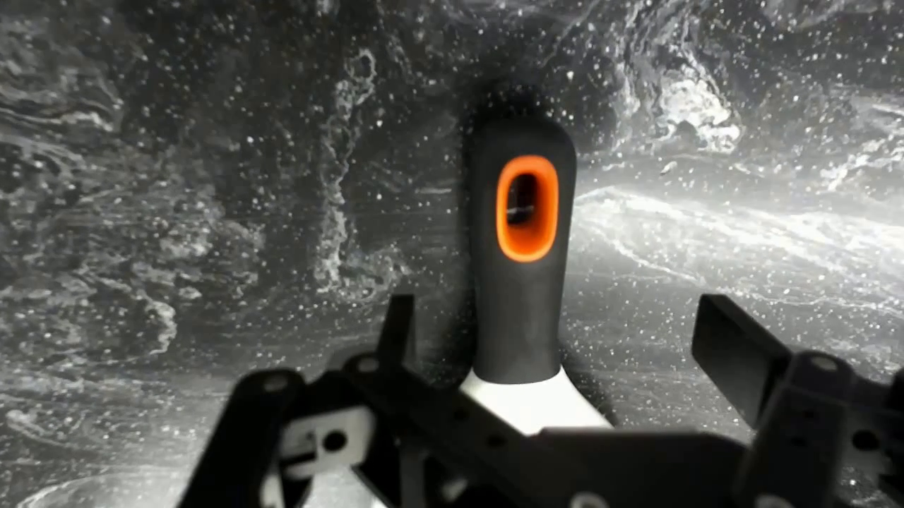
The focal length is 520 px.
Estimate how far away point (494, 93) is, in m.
0.181
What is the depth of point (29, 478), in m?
0.267
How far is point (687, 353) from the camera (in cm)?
25.9
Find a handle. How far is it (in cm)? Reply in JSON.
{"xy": [522, 149], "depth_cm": 16.7}
